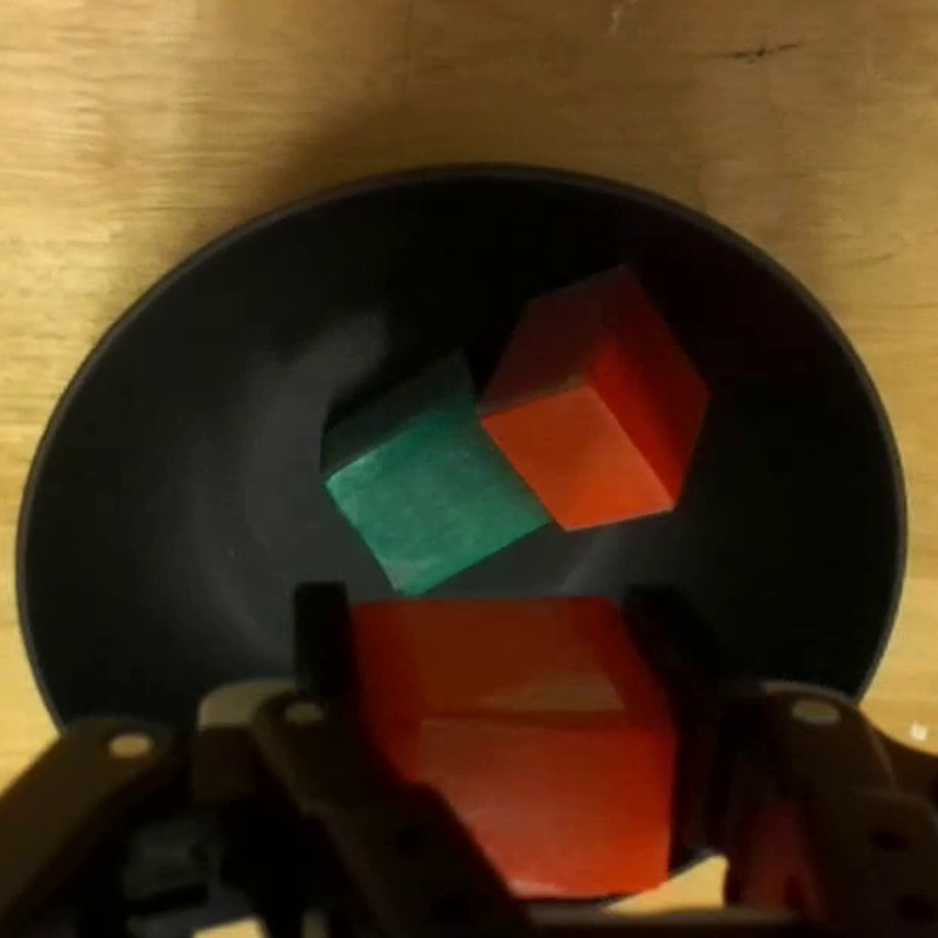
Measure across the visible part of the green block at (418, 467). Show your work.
Real size ≈ 4.3 cm
Endpoints: (379, 398), (473, 564)
Size in the image = √((473 - 379)² + (564 - 398)²) = 191 px
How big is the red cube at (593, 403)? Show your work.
Real size ≈ 5.3 cm
Endpoints: (528, 305), (664, 509)
Size in the image = √((664 - 528)² + (509 - 305)²) = 245 px
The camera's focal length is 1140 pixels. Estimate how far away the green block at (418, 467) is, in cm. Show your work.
Distance = focal length × real size / size in the image = 1140 × 4.3 / 191 = 25.7 cm
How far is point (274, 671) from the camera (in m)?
0.29
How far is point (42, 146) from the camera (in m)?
0.25
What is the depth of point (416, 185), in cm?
18.8
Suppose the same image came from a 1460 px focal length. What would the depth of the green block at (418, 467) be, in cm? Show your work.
Distance = focal length × real size / size in the image = 1460 × 4.3 / 191 = 32.9 cm
